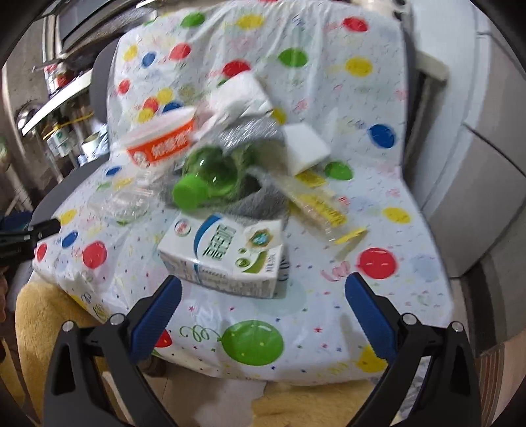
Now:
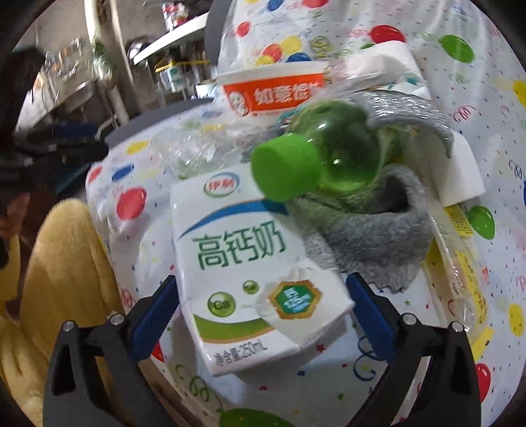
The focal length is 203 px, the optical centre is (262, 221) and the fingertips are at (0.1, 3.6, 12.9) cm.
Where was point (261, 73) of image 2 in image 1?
[154, 135]
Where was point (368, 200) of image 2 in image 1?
[239, 192]
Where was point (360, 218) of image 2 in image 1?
[237, 203]
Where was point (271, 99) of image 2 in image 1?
[163, 150]
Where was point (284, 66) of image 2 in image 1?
[166, 122]
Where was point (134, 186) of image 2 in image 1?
[90, 243]
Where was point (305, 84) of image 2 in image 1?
[183, 132]
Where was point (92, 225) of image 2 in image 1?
[60, 291]
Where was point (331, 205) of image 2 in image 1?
[219, 203]
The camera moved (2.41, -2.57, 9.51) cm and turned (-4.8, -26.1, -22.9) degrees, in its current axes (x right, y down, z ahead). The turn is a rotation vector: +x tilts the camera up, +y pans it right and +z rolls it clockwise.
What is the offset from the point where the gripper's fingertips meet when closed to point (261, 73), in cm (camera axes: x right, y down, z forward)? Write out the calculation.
Same point in image 1: (154, 135)
Lens distortion: too large to triangulate
Depth ≈ 15.5 cm
Right of the camera ≈ -0.1 cm
Down from the camera ≈ -14.1 cm
Offset = (right, down, depth) - fingertips = (-0.1, -14.1, 15.5) - (0.1, 3.6, 12.9) = (-0.2, -17.7, 2.6) cm
Is that point where the fingertips would close? no
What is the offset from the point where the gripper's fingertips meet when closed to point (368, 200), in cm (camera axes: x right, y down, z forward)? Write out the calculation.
Same point in image 1: (239, 192)
Lens distortion: too large to triangulate
Depth ≈ 12.0 cm
Right of the camera ≈ 6.9 cm
Down from the camera ≈ -1.4 cm
Offset = (right, down, depth) - fingertips = (6.9, -1.4, 12.0) - (0.1, 3.6, 12.9) = (6.8, -5.0, -0.9) cm
Is that point where the fingertips would close? no
